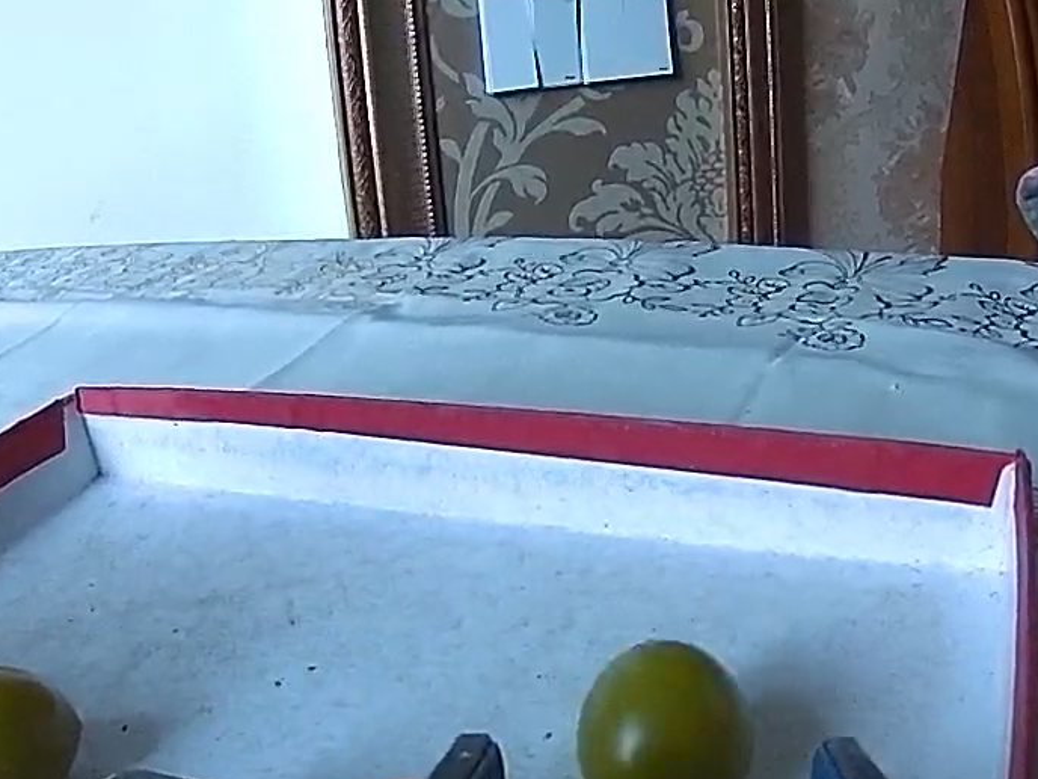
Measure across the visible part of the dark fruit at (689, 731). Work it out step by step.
Physical size ≈ 3.3 cm
Edge pixels: (577, 731), (752, 731)
Size in the image = 752 − 577 = 175 px
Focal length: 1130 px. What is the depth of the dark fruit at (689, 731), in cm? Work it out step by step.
Distance = focal length × physical size / size in the image = 1130 × 3.3 / 175 = 21.3 cm
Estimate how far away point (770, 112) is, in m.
1.05
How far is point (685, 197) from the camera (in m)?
1.04
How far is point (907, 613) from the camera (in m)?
0.27
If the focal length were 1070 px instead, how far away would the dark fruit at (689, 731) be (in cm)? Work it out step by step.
Distance = focal length × physical size / size in the image = 1070 × 3.3 / 175 = 20.2 cm
